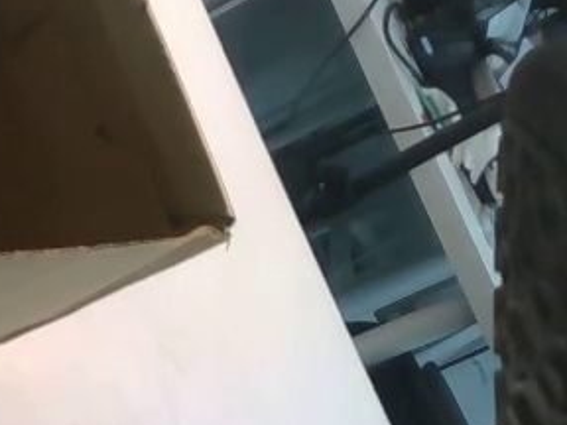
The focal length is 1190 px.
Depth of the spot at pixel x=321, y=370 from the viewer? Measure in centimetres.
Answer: Around 72.7 cm
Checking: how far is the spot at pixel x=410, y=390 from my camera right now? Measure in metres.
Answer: Around 1.247 m
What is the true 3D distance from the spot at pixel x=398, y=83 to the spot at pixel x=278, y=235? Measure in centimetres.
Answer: Around 50.0 cm
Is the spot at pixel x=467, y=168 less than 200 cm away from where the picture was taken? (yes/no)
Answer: Yes
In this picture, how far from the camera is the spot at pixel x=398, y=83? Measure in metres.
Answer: Around 1.223 m
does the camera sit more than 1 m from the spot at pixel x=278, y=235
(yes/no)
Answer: No
